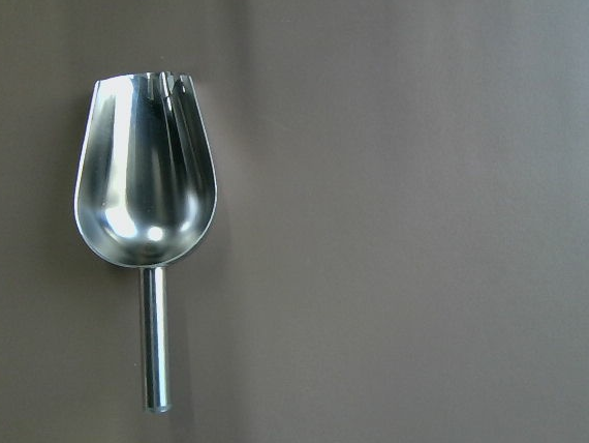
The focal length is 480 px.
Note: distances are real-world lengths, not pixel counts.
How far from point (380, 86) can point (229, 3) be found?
128 millimetres

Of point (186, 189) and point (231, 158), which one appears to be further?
point (231, 158)

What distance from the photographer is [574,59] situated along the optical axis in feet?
1.149

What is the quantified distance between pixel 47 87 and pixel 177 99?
10.5cm

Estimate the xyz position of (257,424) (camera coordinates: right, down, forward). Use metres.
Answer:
(-0.028, 0.155, 0.364)

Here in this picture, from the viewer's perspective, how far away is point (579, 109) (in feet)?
1.151

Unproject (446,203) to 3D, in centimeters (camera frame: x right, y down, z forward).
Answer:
(11.4, -1.4, 35.6)

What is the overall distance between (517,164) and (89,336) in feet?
1.143

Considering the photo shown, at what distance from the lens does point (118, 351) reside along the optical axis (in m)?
0.367

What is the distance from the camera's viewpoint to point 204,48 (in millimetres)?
360

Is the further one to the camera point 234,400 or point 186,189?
point 234,400

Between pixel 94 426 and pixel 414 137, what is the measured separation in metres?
0.329

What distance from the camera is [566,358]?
354mm

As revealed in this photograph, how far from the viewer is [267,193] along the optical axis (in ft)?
1.185

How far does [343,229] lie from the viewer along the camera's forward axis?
359 millimetres

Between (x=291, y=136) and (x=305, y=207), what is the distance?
0.054 m

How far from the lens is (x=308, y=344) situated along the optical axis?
1.187 ft

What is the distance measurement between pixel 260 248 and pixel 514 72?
0.229 meters

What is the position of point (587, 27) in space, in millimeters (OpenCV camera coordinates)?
(216, -143, 350)

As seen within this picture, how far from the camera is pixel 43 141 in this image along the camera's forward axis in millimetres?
366
